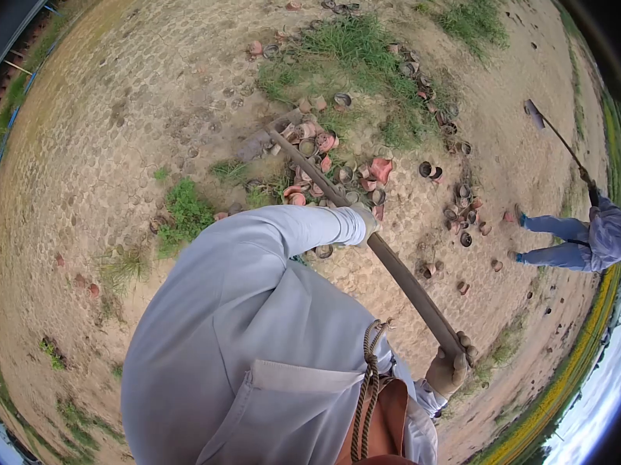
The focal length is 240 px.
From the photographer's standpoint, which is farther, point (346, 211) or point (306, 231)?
point (346, 211)

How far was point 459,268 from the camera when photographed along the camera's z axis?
157.5 centimetres

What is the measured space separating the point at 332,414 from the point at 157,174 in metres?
1.361

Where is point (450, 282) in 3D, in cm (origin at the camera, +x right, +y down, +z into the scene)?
(108.1, 37.3, 158.5)

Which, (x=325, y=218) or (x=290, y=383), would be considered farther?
(x=325, y=218)

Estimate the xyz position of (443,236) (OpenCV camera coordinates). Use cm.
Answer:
(93.8, 2.5, 150.0)

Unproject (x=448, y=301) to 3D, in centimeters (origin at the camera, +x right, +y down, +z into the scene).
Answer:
(109.7, 52.9, 160.8)

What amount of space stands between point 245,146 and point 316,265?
756 mm

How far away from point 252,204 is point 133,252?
82.8 cm

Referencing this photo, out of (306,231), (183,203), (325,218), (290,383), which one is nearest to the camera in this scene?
(290,383)

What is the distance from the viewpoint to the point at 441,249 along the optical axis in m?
1.505

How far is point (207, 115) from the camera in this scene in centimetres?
116.1

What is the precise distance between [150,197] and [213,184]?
41.9cm

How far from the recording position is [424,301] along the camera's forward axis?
15.96 inches

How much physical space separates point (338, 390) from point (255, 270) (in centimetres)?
11.9

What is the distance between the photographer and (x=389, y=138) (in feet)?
4.247

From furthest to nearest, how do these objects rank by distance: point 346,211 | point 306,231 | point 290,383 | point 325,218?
point 346,211 → point 325,218 → point 306,231 → point 290,383

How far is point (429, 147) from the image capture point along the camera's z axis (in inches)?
52.71

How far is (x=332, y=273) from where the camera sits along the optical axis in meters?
1.398

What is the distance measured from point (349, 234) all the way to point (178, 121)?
127.0 centimetres

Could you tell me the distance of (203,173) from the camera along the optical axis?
1177 millimetres

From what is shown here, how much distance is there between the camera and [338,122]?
1210 mm

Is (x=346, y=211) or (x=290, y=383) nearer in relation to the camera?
(x=290, y=383)
